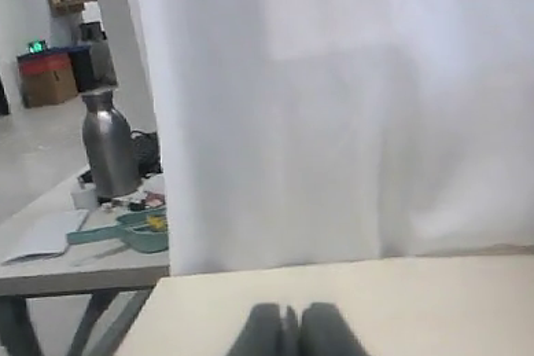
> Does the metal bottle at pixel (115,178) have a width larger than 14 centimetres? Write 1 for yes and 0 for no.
0
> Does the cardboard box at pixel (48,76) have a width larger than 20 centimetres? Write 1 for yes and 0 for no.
1
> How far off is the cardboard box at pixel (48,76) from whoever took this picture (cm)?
Roughly 541.2 centimetres.
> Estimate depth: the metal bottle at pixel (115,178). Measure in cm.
It's 99.2 centimetres away.
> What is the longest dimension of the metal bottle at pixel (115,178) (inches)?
close to 6.1 inches
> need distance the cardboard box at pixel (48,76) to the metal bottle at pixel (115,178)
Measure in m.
Roughly 4.855 metres in a straight line.
